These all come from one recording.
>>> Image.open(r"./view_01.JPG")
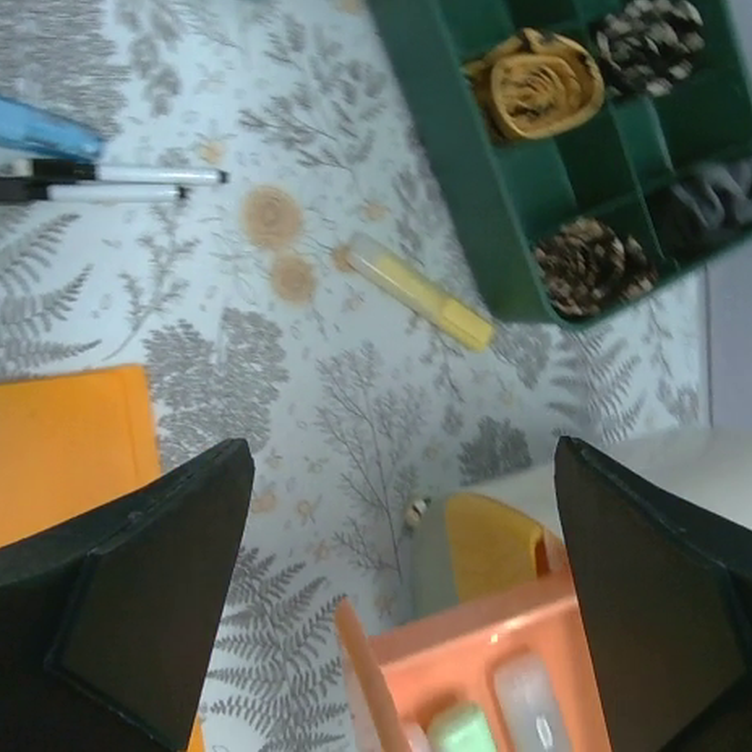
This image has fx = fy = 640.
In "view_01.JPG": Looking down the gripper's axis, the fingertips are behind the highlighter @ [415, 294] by 0.233 metres.
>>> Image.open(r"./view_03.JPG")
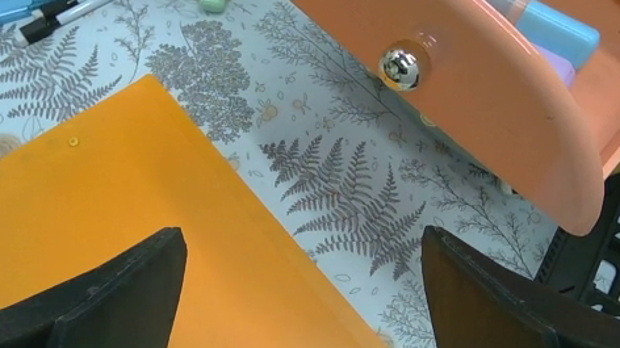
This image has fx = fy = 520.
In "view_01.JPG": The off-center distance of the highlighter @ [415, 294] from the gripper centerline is 0.006 metres right.
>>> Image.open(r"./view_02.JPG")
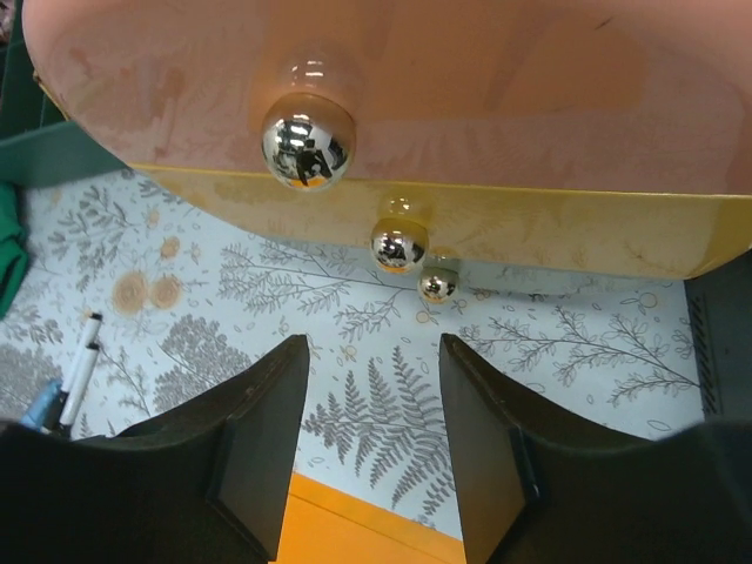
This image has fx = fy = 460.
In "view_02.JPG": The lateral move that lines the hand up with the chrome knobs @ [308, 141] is 0.014 metres left.
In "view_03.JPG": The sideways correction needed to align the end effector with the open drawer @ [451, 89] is 0.065 metres right.
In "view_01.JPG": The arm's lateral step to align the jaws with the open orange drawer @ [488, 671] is 0.035 metres right.
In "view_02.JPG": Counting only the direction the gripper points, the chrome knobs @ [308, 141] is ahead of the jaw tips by 0.009 metres.
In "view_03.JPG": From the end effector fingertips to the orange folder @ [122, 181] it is 0.298 metres.
